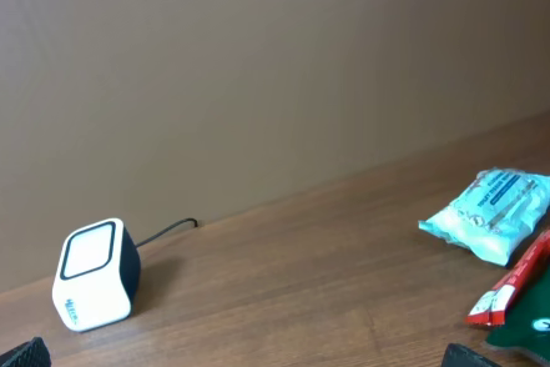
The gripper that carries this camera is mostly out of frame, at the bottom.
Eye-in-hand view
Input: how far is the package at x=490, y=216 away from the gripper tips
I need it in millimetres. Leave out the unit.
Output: 358
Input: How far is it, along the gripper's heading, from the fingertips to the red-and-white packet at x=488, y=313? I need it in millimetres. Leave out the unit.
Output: 165
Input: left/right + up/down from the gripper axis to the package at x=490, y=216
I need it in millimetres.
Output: 225 to the right; 85 down
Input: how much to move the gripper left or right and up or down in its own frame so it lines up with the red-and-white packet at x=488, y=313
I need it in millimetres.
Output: 176 to the right; 117 down
